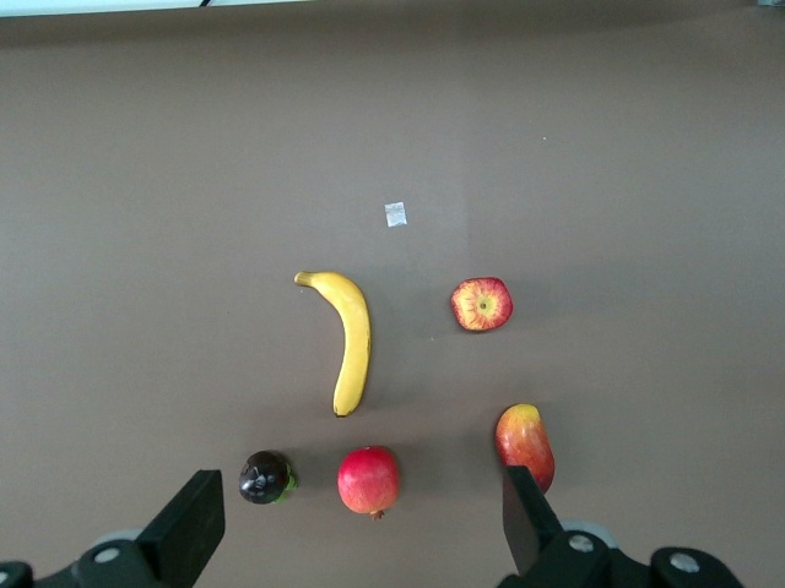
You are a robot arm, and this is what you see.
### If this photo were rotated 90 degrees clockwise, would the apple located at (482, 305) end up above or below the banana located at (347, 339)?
Below.

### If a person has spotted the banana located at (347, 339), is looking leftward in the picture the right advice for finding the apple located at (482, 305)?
No.

